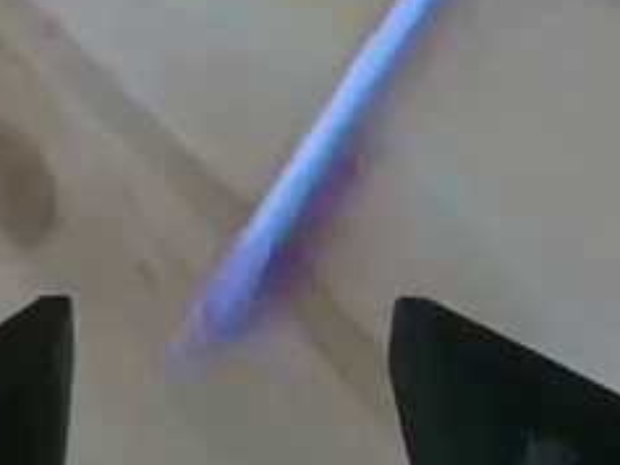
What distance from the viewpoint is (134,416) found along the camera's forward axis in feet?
0.562

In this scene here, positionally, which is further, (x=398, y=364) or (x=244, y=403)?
(x=244, y=403)

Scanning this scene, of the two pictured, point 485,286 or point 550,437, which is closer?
point 550,437

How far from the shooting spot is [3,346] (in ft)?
0.276

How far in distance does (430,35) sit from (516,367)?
0.095 meters

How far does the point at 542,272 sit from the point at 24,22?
0.115 metres

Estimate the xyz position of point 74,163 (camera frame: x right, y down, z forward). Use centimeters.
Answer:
(-4.8, -1.4, 16.9)

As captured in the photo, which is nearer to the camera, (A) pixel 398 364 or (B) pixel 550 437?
(B) pixel 550 437

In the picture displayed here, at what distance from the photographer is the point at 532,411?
0.262ft

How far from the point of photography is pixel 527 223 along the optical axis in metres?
0.172

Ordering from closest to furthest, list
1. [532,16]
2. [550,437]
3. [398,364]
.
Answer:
[550,437] < [398,364] < [532,16]

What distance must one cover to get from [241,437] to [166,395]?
0.017 metres

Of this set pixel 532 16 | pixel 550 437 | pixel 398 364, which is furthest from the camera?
pixel 532 16

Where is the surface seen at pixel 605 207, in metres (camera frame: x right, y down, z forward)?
(0.055, -0.005, 0.172)

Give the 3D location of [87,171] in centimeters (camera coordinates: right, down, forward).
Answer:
(-4.6, -1.3, 16.9)

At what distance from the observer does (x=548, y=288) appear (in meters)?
0.172

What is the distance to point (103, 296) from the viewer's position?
6.69 inches

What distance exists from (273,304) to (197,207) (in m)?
0.025

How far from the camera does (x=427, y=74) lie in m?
0.169

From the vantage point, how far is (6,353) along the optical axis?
3.25 inches

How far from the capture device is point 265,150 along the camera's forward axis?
169 mm

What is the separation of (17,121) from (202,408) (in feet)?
0.230
